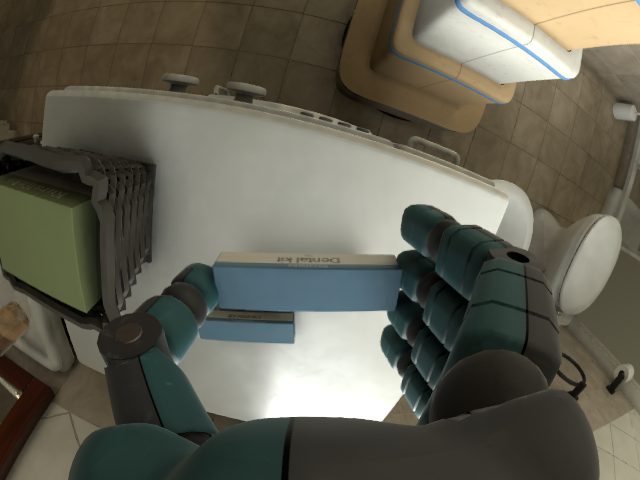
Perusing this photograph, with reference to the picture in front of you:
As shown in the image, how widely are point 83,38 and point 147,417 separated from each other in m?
1.58

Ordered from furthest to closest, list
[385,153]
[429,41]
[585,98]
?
[585,98] → [429,41] → [385,153]

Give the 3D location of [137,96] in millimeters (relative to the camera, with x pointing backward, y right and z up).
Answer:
(-213, -177, 139)

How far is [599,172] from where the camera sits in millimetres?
1040

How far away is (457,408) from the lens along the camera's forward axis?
0.136 feet

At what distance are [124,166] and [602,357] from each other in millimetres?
2052

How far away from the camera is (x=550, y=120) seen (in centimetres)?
95.3

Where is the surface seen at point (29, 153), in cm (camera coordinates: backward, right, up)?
(-12.5, -21.4, 6.4)

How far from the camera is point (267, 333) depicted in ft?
0.96

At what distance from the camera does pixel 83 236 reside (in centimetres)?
15.5

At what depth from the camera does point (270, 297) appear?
16.1cm

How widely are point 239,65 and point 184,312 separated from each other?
1.04m

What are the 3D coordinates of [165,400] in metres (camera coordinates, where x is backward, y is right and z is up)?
(-0.071, -0.049, -0.051)

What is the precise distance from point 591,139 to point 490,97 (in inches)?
45.46

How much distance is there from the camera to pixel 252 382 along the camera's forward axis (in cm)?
35.3

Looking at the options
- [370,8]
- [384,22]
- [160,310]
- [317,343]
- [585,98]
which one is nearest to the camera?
[160,310]

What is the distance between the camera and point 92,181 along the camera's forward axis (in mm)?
138

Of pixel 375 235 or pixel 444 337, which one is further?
pixel 375 235

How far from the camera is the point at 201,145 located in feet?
0.77

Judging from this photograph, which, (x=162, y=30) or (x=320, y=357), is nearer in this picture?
(x=320, y=357)

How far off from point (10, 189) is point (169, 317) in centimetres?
19.0

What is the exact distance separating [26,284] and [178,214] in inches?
7.42

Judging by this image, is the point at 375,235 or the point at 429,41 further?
the point at 429,41
